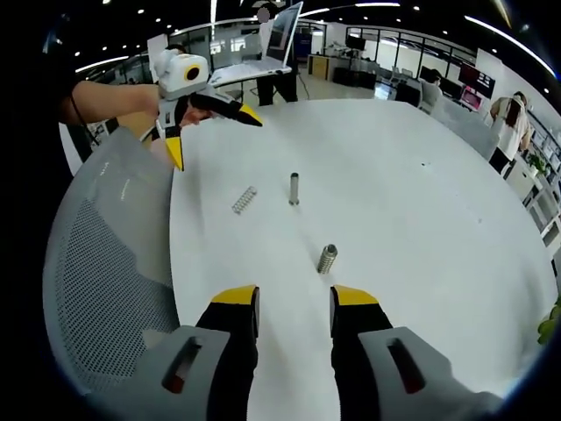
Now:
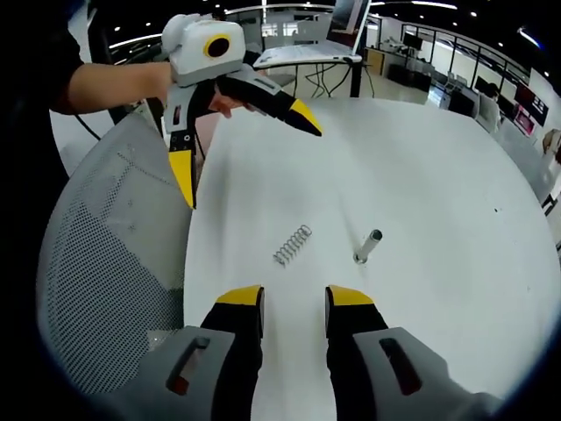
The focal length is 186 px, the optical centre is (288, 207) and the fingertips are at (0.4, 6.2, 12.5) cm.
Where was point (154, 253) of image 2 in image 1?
[143, 254]
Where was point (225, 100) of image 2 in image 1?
[194, 112]
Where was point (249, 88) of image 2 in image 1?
[211, 100]
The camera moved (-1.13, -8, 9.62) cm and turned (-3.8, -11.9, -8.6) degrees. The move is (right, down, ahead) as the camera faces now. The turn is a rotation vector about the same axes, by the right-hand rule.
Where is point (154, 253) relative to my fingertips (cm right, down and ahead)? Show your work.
Same point in image 1: (143, 254)
Lens distortion: too large to triangulate
Depth by eye ≈ 19.2 cm
Right of the camera ≈ -17.4 cm
Down from the camera ≈ 6.0 cm
From the fingertips = (right, down, depth) − fingertips = (-17.4, 6.0, 19.2) − (0.4, 6.2, 12.5) = (-17.8, -0.2, 6.7) cm
Between the fingers? no
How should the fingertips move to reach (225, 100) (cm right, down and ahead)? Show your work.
Same point in image 1: (194, 112)
Lens distortion: too large to triangulate
Depth by eye ≈ 18.4 cm
Right of the camera ≈ -7.3 cm
Down from the camera ≈ -12.6 cm
From the fingertips = (right, down, depth) − fingertips = (-7.3, -12.6, 18.4) − (0.4, 6.2, 12.5) = (-7.7, -18.8, 5.9) cm
Between the fingers? no
